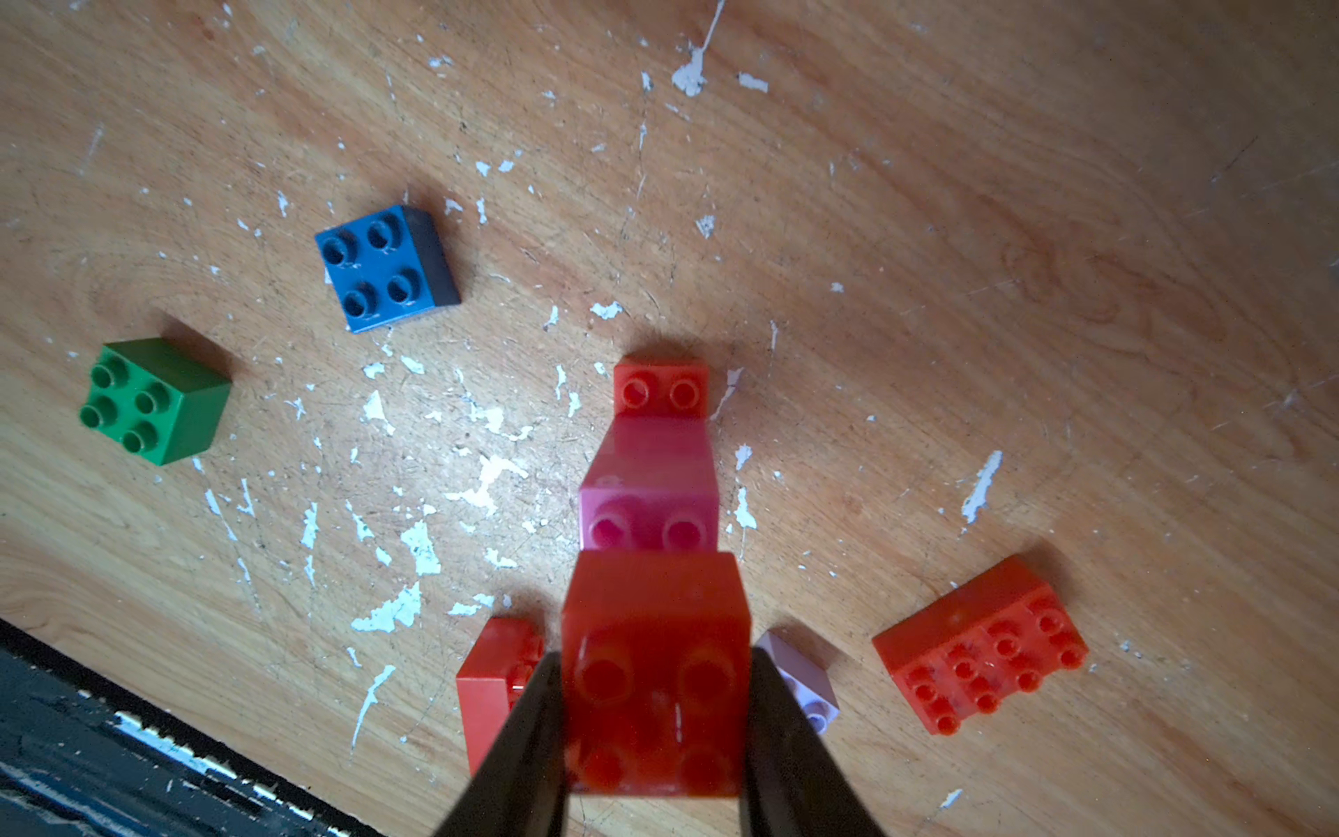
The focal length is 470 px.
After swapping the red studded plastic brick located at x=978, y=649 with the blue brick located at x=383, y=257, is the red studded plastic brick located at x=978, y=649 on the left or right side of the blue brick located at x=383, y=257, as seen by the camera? Left.
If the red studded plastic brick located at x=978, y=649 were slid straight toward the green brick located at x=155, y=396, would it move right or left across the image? Left.
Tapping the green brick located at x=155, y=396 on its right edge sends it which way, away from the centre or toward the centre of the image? Away from the centre.
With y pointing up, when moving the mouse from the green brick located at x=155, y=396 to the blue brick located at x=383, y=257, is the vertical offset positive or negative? Positive.
